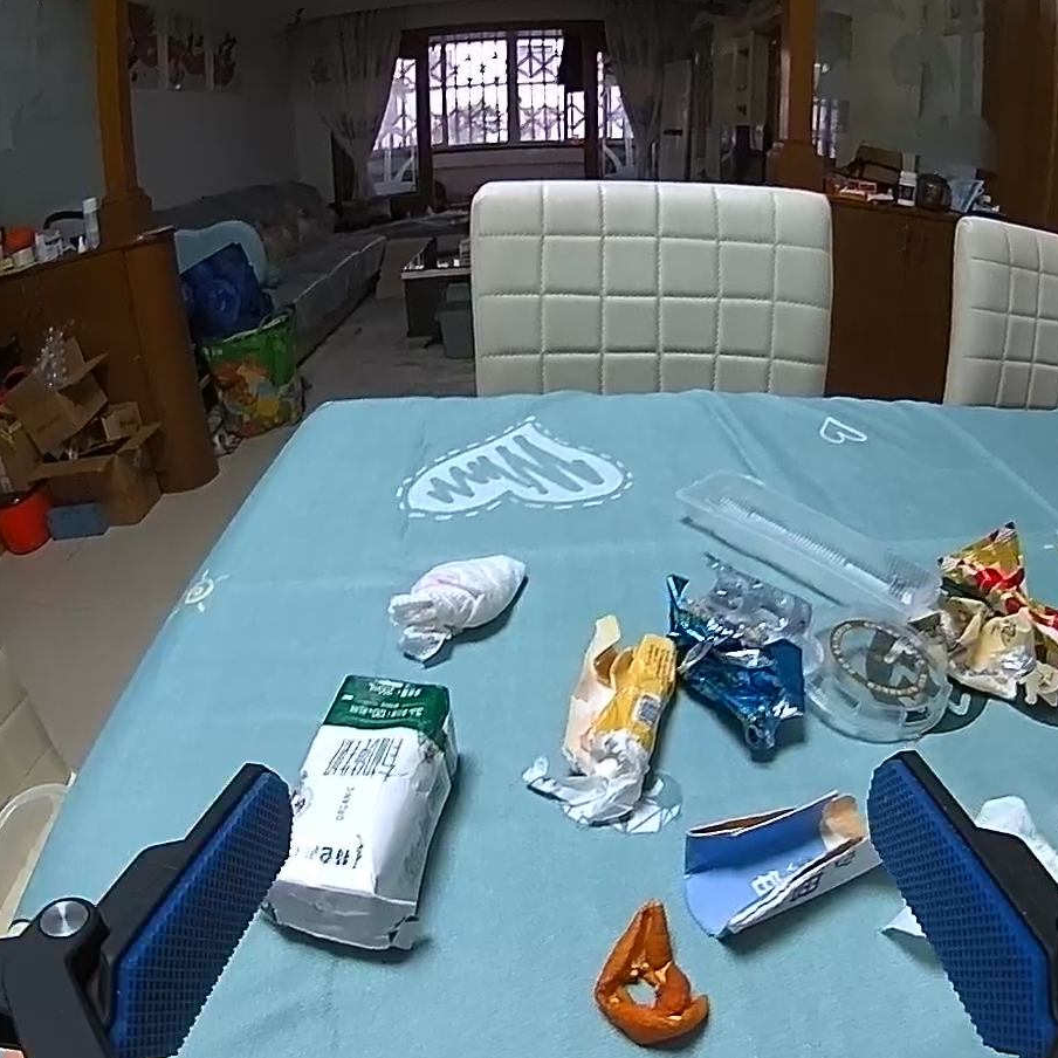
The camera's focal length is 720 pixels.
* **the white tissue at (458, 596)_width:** 3.8 cm
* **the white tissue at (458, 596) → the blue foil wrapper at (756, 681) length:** 15.4 cm
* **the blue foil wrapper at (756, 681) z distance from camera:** 31.6 cm
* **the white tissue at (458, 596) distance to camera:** 36.3 cm
